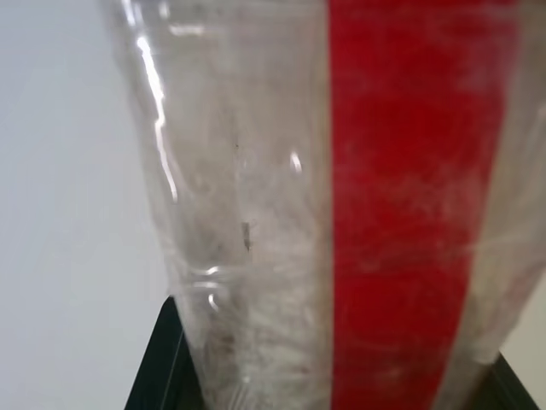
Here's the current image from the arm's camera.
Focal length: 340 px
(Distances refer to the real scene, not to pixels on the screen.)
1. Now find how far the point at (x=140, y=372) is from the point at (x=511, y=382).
3.0 inches
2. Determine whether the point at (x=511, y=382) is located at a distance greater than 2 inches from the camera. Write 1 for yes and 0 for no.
1
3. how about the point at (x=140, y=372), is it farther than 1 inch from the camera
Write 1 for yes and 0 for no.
1
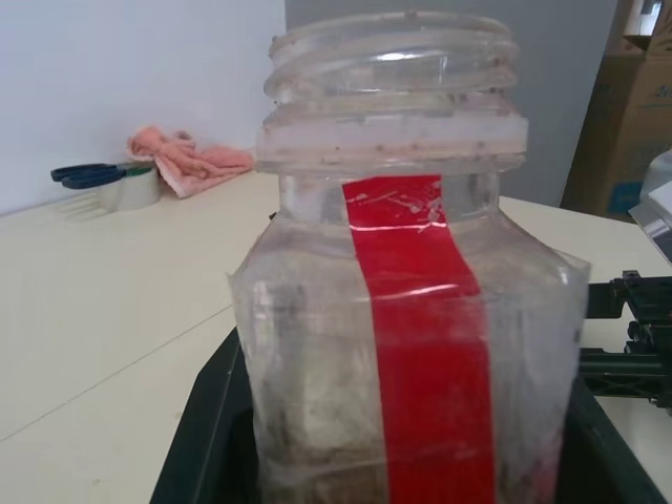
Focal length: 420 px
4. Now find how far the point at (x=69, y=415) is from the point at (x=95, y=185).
13.3 inches
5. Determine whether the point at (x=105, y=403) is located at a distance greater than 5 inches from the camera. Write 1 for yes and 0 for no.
1
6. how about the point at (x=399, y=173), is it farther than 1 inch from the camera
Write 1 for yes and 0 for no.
1
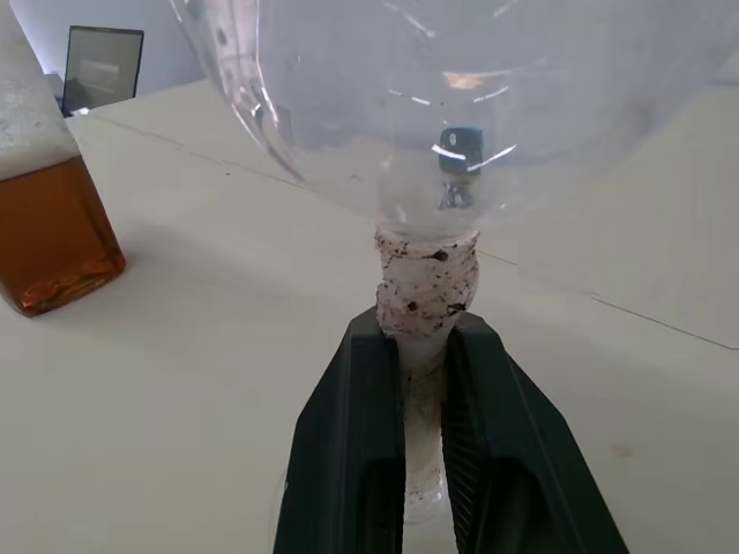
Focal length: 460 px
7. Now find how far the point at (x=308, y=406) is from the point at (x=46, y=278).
7.9 inches
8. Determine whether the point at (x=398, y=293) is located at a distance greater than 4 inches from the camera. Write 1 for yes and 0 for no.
0
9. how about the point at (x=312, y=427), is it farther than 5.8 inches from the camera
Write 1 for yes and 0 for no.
0
